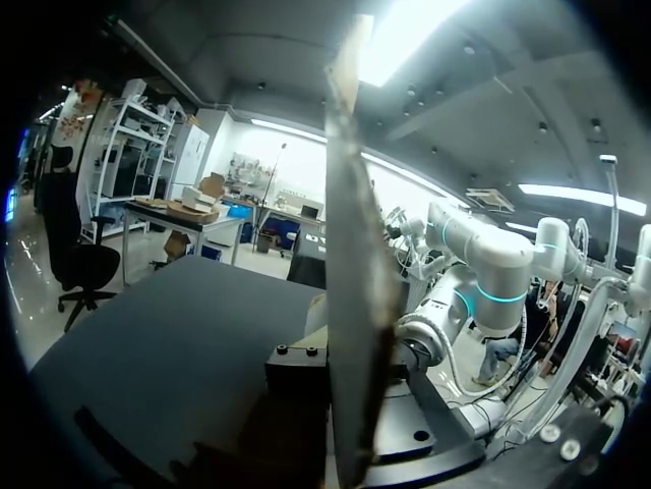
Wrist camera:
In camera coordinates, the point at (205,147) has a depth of 341 centimeters.
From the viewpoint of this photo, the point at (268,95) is 351 centimeters away.
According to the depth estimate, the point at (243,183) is 430 centimeters from the camera.
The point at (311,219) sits 424 centimeters from the camera.
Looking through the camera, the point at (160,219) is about 102 centimeters away.
